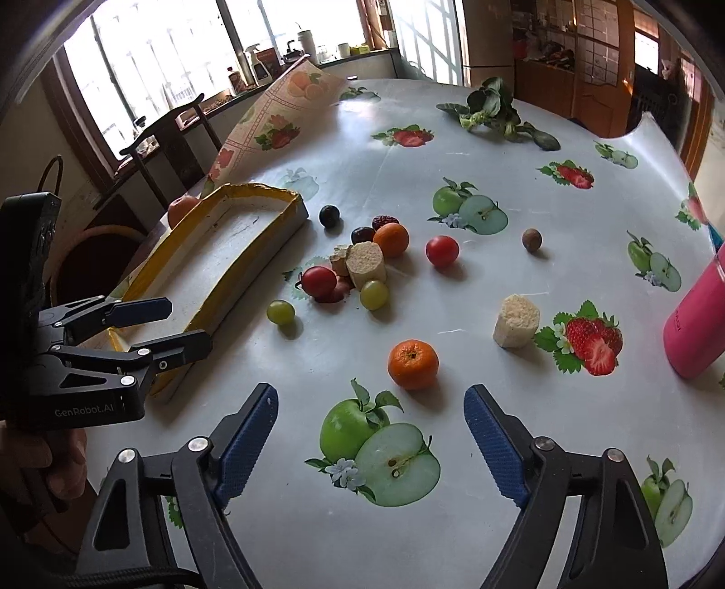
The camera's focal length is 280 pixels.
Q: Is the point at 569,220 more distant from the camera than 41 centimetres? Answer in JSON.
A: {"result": false}
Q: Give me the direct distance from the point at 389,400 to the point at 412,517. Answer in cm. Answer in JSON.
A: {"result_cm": 8.8}
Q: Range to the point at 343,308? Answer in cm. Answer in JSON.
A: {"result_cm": 25.8}
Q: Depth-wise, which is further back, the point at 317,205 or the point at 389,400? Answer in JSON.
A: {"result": "point at 317,205"}
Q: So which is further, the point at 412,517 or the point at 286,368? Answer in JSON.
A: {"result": "point at 286,368"}
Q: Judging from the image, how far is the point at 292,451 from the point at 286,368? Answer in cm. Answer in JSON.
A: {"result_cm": 7.4}
